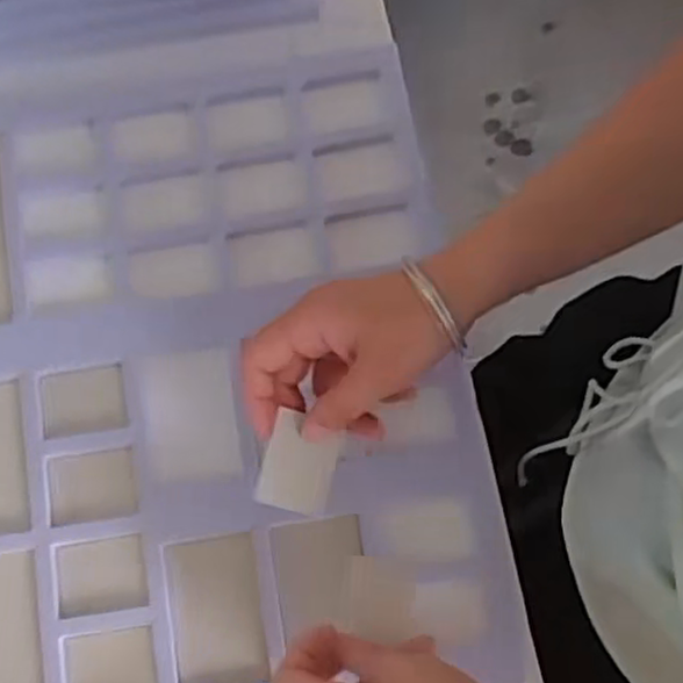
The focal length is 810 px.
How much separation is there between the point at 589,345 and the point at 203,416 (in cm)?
28.0

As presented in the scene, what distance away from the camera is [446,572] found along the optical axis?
0.460 metres

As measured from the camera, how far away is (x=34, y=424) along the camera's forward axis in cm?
49.8

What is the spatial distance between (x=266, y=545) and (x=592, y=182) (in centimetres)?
26.2

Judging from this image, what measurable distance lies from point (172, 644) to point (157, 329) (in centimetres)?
19.9

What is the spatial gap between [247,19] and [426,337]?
30.4cm

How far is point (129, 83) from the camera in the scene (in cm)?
58.9

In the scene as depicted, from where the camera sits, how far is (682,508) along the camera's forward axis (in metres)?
0.362

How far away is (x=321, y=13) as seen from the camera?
23.94 inches

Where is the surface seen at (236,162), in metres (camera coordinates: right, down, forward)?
(-0.071, -0.113, 0.569)

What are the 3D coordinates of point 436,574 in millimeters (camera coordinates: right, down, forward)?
(55, 138, 457)

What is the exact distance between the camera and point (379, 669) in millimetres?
371

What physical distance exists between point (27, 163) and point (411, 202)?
260 mm

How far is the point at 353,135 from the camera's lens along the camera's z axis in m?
0.576

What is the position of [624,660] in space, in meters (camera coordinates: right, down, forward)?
(0.156, 0.176, 0.422)

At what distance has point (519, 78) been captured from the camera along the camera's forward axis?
148.5cm

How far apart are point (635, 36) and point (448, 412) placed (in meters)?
1.249

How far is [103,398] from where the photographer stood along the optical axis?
504mm
